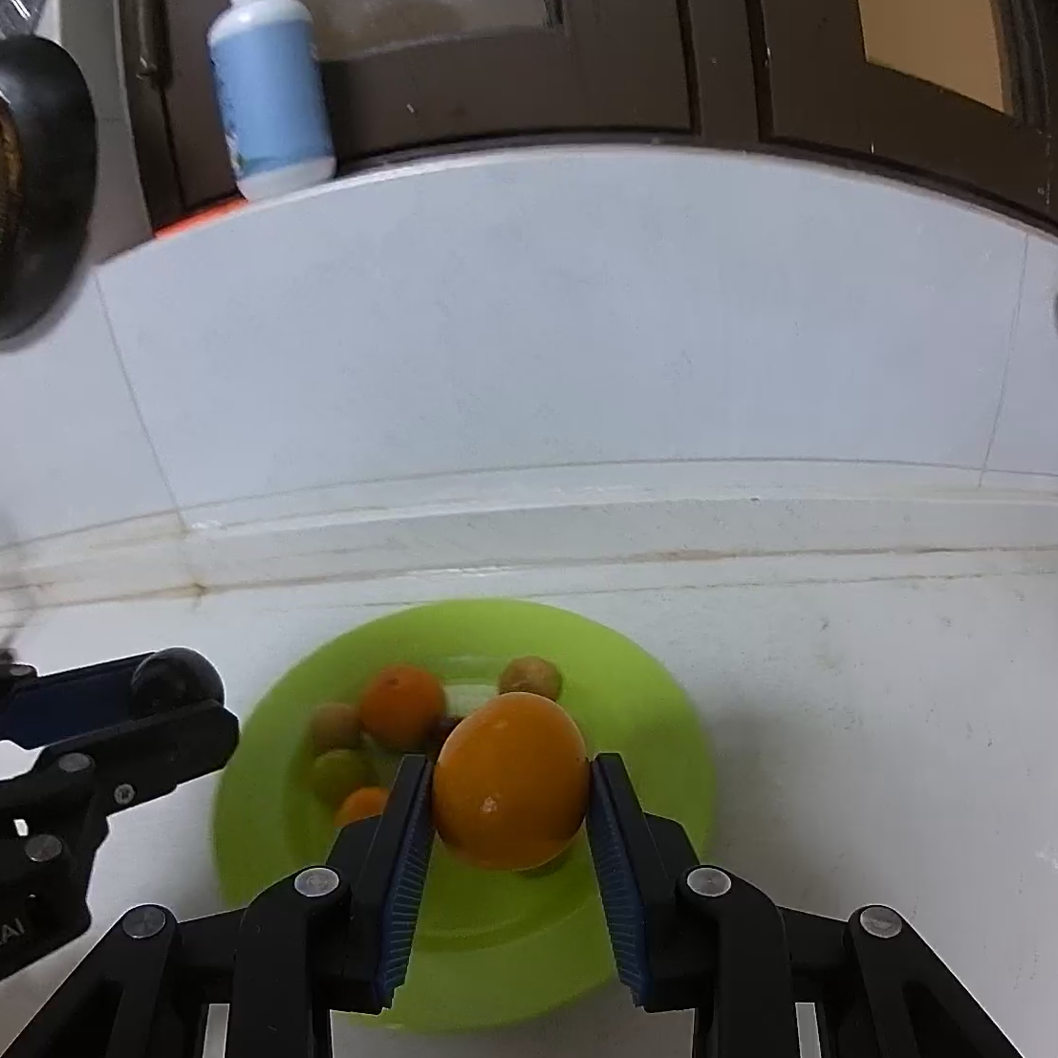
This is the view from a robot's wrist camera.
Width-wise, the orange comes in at 3.0 cm.
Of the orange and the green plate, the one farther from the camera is the green plate.
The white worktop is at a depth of 22.6 cm.
